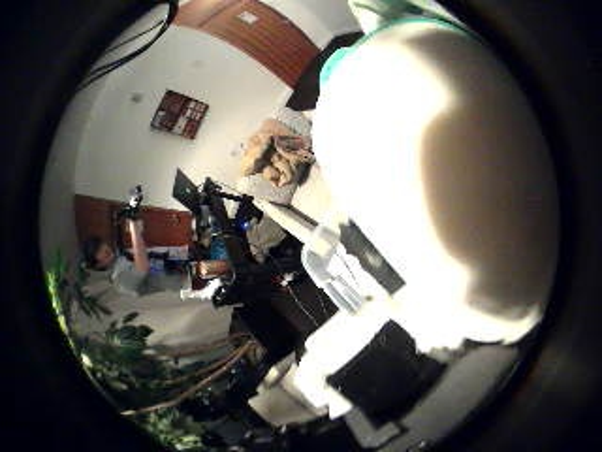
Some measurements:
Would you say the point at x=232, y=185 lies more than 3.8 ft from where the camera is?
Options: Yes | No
Yes
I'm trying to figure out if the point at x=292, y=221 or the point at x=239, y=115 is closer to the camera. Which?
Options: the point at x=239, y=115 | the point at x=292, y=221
the point at x=292, y=221
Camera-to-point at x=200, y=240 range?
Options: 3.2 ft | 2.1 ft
3.2 ft
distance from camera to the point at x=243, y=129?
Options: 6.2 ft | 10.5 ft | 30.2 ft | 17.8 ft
6.2 ft
